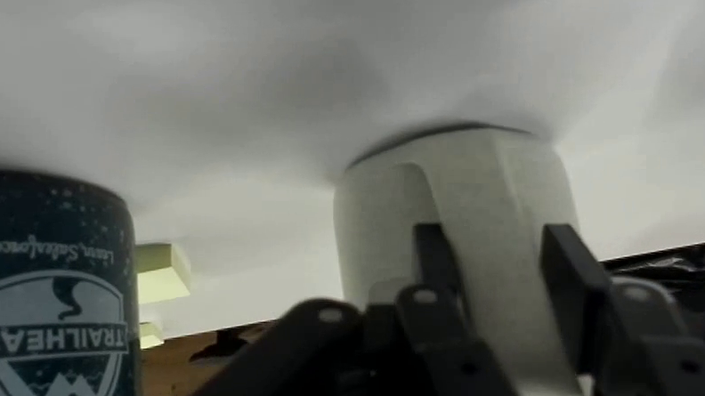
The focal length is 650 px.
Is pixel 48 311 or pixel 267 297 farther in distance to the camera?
pixel 267 297

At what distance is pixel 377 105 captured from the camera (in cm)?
16.5

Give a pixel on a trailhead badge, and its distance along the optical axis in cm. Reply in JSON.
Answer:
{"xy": [45, 346], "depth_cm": 16.7}

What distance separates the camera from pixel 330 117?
0.169 m

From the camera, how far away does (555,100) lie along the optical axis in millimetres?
178

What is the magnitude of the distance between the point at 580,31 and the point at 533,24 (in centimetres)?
1.3

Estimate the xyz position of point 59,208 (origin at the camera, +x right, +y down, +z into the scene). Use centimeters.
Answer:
(-7.9, 0.3, 18.0)

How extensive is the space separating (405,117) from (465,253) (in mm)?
40

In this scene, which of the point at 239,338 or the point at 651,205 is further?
the point at 239,338

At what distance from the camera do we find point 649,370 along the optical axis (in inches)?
3.78

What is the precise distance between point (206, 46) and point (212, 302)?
352mm

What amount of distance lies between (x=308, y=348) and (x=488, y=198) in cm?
8.4

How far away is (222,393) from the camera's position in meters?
0.100

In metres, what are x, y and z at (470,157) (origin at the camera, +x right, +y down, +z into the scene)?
(0.033, -0.012, 0.182)

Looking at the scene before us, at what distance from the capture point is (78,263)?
0.181 m

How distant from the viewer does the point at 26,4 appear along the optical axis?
10.9 centimetres

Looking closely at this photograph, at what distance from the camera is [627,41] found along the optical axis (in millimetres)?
148
